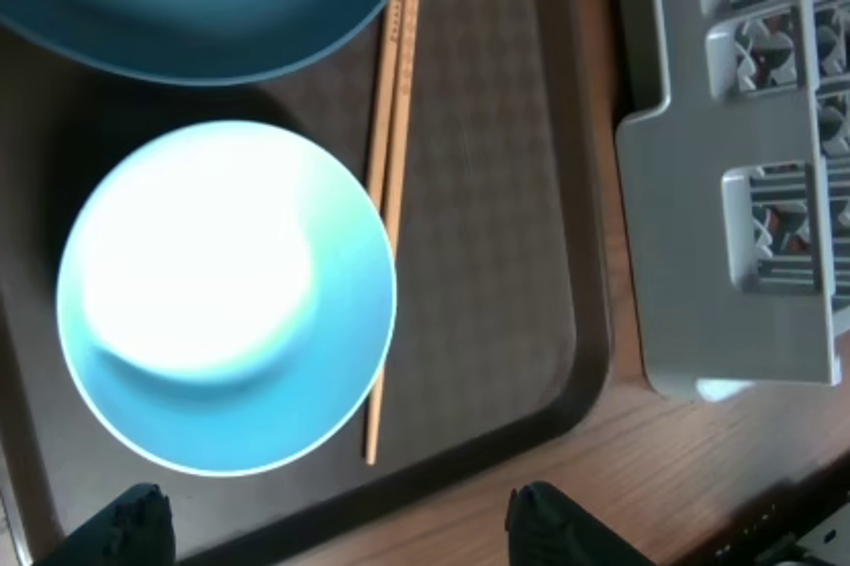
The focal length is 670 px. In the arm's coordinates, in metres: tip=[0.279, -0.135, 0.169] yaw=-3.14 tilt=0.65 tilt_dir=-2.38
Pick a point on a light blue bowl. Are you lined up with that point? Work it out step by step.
Light blue bowl: pixel (229, 264)
Going straight down, the gripper lands at: (115, 368)
Error right in the image: about 0.046 m
Error up in the image: about 0.036 m
Image right, in the arm's axes = (cos(yaw), sin(yaw)) = (cos(-3.14), sin(-3.14)) = (-1.000, -0.002)
Image up, in the arm's axes = (-sin(yaw), cos(yaw)) = (0.002, -1.000)
Move = error right * image right + error up * image up = 0.046 * (-1.000, -0.002) + 0.036 * (0.002, -1.000) = (-0.046, -0.036) m
New position = tip + move = (0.279, -0.135) + (-0.046, -0.036) = (0.233, -0.171) m
Distance to move = sqrt((-0.046)^2 + (-0.036)^2) = 0.058 m
Lined up (within 0.02 m)? 0.058 >= 0.02, so no
